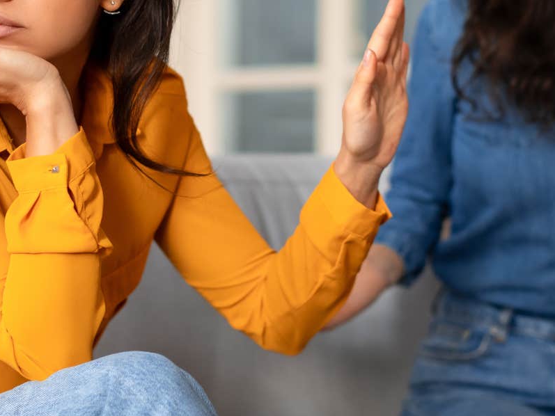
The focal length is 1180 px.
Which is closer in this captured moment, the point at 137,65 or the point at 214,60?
the point at 137,65

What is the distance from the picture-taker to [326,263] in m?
1.26

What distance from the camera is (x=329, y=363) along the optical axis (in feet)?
6.08

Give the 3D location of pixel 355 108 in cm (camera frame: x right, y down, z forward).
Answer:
(8, -10, 118)

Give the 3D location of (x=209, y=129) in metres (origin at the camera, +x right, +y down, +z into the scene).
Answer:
(-0.23, -0.27, 4.01)

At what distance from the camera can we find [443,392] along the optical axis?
1648 millimetres

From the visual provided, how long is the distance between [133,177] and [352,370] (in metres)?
0.66

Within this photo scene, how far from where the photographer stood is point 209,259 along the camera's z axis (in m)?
1.40

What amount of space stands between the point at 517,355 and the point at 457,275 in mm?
145

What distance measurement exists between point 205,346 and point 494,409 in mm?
442

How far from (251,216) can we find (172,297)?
0.20m

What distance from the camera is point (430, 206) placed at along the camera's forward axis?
1.70 metres

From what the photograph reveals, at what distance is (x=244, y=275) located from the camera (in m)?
1.39

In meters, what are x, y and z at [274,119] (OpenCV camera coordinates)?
(-0.01, -0.29, 3.89)

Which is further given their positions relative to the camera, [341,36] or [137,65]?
[341,36]

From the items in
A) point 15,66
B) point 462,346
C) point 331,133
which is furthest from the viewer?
point 331,133

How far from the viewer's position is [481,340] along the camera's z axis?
5.40 ft

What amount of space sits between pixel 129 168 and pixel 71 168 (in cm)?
21

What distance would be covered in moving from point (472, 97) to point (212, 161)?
1.44ft

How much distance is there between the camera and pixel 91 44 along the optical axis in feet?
4.48

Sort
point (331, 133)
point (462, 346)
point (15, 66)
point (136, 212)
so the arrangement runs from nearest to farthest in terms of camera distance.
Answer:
1. point (15, 66)
2. point (136, 212)
3. point (462, 346)
4. point (331, 133)

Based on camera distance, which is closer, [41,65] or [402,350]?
[41,65]

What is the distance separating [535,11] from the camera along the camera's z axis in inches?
66.1
